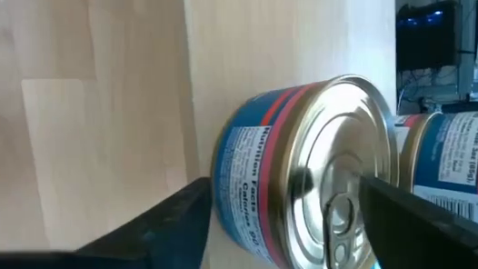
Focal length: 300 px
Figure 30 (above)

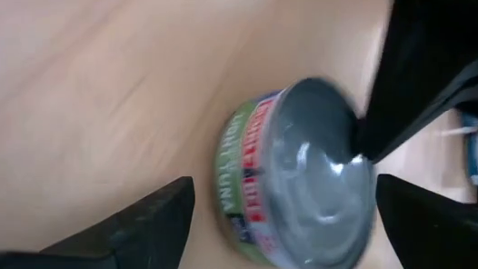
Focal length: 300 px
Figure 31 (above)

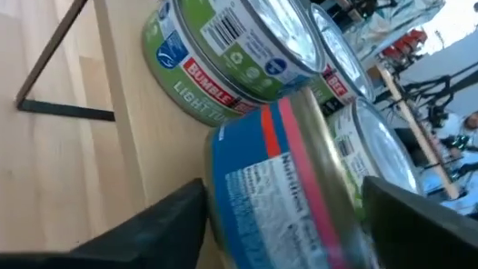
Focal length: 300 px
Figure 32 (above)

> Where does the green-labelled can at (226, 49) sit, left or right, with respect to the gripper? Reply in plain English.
With respect to the fingers, the green-labelled can at (226, 49) is located on the left.
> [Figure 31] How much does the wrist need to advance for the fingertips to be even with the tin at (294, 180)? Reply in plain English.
Along the gripper's pointing direction, the tin at (294, 180) lies ahead of the fingertips by 1.1cm.
